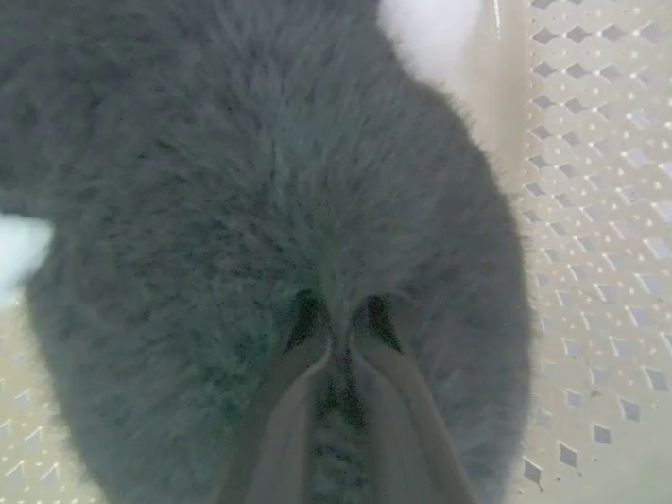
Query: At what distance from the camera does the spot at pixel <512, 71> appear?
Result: Roughly 7.7 inches
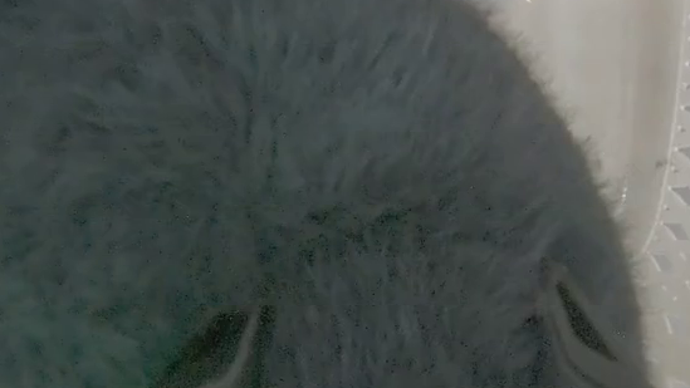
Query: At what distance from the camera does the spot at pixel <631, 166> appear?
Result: Roughly 7.5 inches
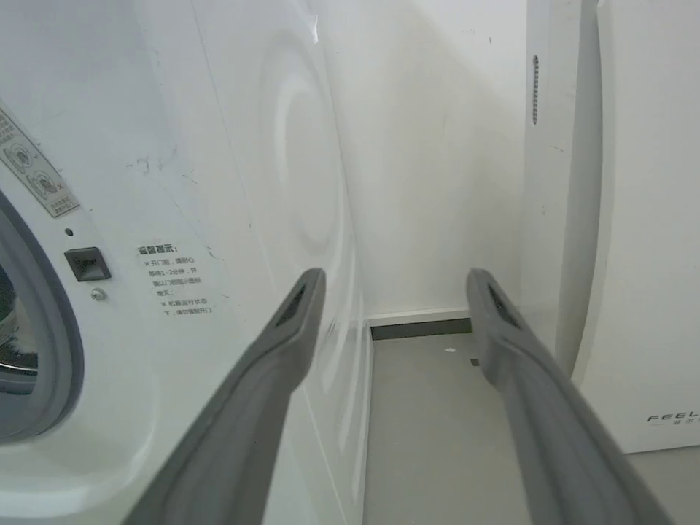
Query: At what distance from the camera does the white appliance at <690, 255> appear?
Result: Roughly 13.1 inches
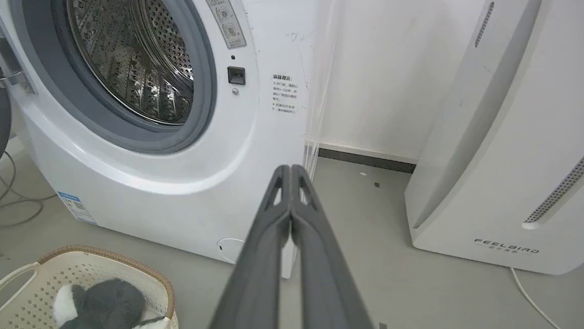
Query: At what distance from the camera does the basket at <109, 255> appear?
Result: Roughly 18.4 inches
